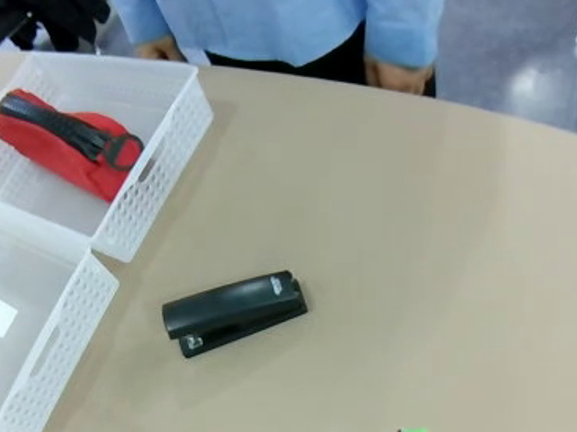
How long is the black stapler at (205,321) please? I'd put the black stapler at (205,321) at 11.2 cm.
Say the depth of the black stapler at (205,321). I'd estimate 46.4 cm.
